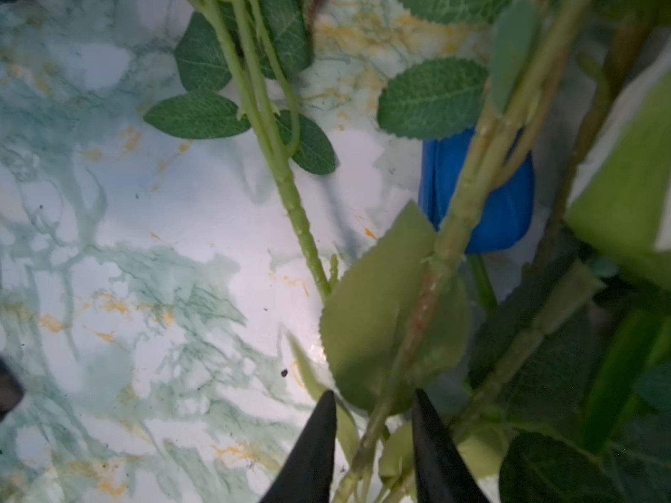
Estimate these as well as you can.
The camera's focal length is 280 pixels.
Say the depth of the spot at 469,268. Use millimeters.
97 mm

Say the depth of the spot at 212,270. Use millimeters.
147 mm

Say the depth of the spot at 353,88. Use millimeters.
108 mm

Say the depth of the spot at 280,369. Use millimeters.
137 mm

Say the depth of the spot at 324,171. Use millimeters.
114 mm

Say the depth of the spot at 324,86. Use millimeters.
112 mm

